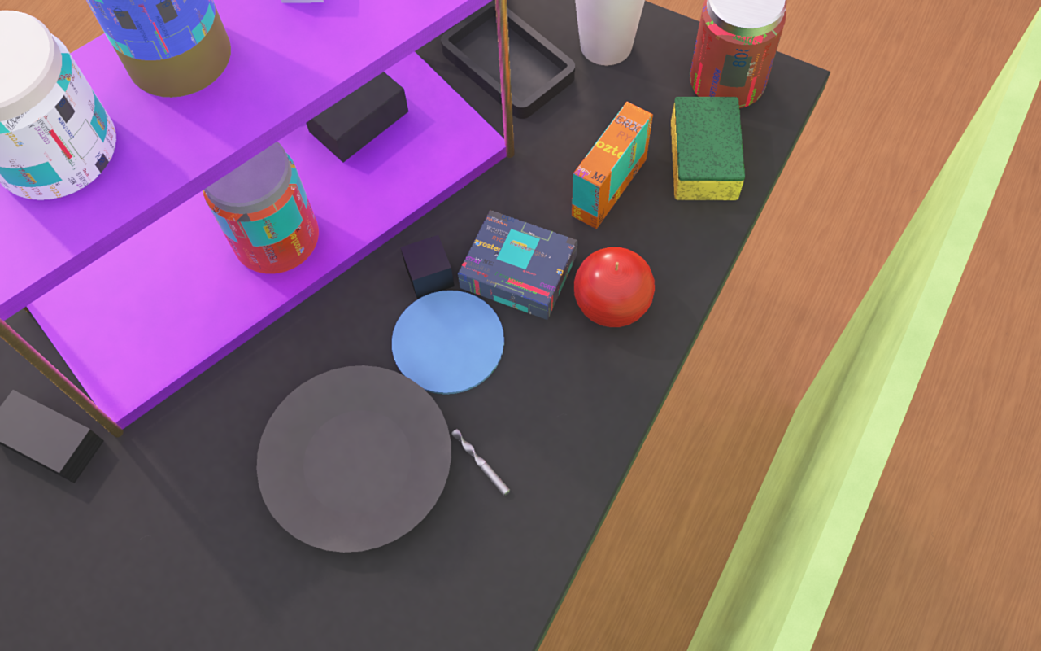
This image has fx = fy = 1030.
**Question:** distance from camera to pixel (510,133)?
**Answer:** Approximately 940 mm

**Question:** How far do you reckon the plate seen at (354,458) is from the box seen at (611,164)?
**Answer:** Approximately 330 mm

**Question:** Pixel (549,101) is how far from the camera?
**Answer:** Approximately 1001 mm

**Question:** what depth is the tray seen at (528,56) at
**Answer:** Approximately 1022 mm

